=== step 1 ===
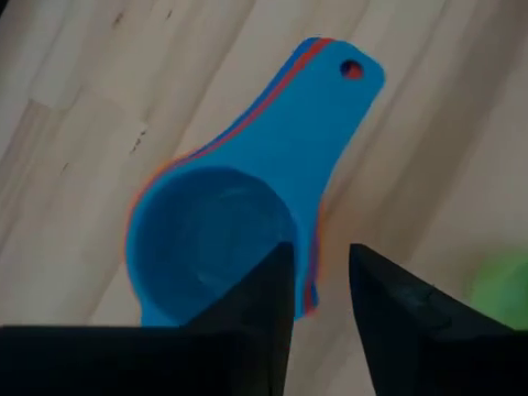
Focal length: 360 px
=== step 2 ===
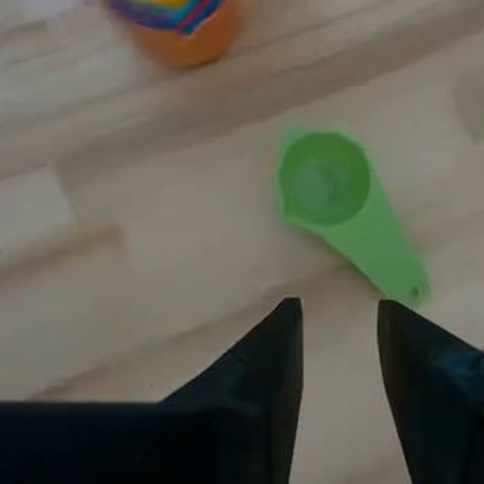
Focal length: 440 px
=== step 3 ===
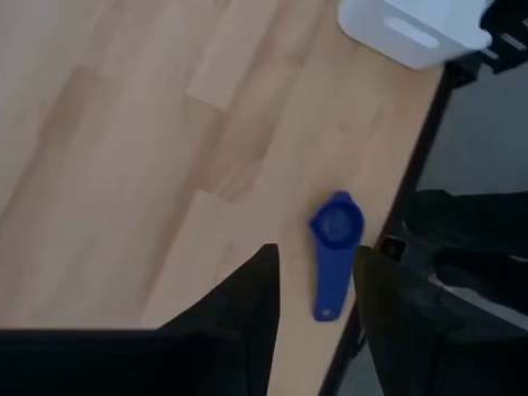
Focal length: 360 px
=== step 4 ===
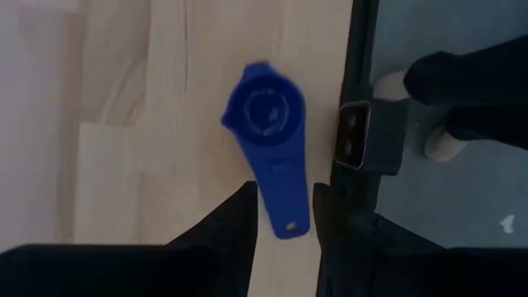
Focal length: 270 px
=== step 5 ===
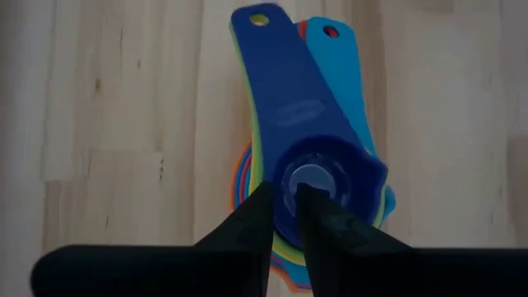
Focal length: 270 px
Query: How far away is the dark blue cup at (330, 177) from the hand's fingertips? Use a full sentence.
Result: Measured at the fingertips, my distance to the dark blue cup at (330, 177) is 26 mm.
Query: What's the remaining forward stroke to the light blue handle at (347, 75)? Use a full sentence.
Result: The approach-axis offset between the TCP and the light blue handle at (347, 75) is 41 mm.
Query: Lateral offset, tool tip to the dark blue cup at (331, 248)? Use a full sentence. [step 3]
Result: Seen from the wrist camera, the dark blue cup at (331, 248) is offset from the fingertips by 31 mm right.
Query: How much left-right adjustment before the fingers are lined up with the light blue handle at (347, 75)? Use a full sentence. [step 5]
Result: With respect to the gripper tips, the lateral displacement of the light blue handle at (347, 75) is 30 mm right.
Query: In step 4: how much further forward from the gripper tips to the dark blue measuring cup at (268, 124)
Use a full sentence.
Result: The forward distance from the fingertips along the tool axis to the dark blue measuring cup at (268, 124) is 98 mm.
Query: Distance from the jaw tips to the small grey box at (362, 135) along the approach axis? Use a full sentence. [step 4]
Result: Measured along the approach axis, the fingertips are short of the small grey box at (362, 135) by 65 mm.
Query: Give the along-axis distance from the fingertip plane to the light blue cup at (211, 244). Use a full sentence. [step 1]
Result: The remaining forward travel before the fingers are even with the light blue cup at (211, 244) is 45 mm.
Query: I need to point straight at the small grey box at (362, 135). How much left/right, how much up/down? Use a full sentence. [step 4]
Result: To center the small grey box at (362, 135) on the tool axis, the gripper moves 51 mm right and 7 mm up.
